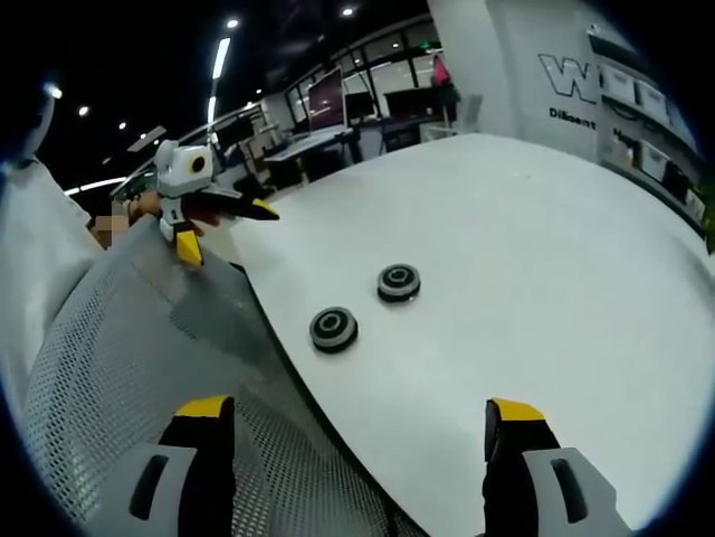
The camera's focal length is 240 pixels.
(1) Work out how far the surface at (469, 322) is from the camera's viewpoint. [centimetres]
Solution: I'd say 19.3cm.
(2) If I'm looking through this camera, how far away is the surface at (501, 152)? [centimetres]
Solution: Estimated at 58.3cm.
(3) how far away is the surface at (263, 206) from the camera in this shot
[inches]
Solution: Approximately 11.9in.
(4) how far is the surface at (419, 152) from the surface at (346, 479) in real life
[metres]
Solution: It's about 0.813m.
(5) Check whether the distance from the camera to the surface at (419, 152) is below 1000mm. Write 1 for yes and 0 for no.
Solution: 1
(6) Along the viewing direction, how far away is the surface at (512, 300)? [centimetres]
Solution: 19.6cm, roughly.
